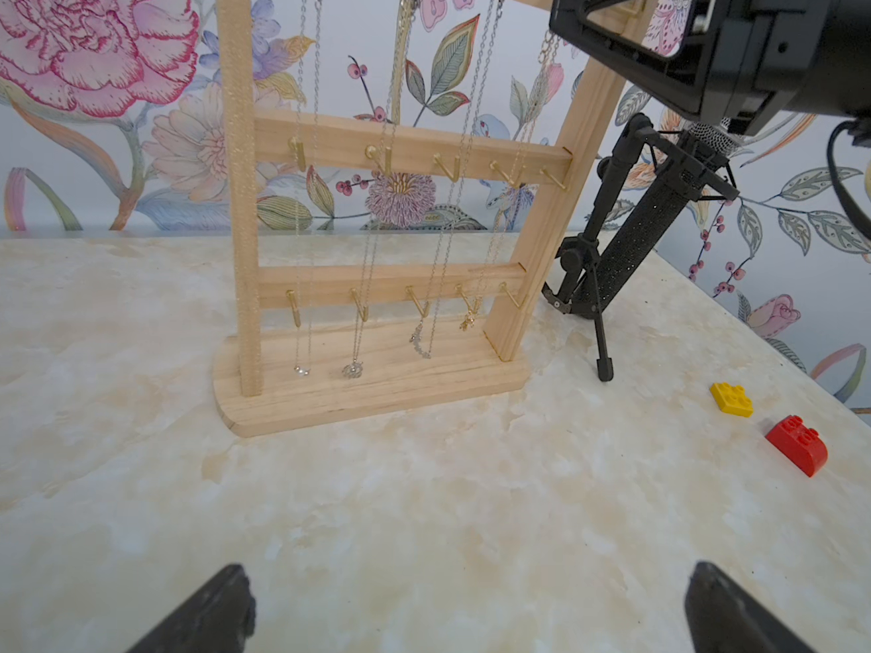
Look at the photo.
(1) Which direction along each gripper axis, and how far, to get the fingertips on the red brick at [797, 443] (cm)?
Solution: right by 30.5 centimeters, down by 18.2 centimeters and forward by 26.7 centimeters
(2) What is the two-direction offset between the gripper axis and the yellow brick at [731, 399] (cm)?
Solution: right by 26.2 centimeters and down by 16.6 centimeters
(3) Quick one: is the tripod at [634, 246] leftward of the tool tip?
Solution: nope
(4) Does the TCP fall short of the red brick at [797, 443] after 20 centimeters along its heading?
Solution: yep
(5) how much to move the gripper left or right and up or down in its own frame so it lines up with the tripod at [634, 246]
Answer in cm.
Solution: right by 16.8 centimeters and down by 4.1 centimeters
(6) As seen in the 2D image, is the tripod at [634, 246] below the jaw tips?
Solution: nope
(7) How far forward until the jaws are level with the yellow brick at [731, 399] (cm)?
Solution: approximately 31.2 centimeters
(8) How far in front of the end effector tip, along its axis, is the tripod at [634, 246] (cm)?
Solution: approximately 38.7 centimeters
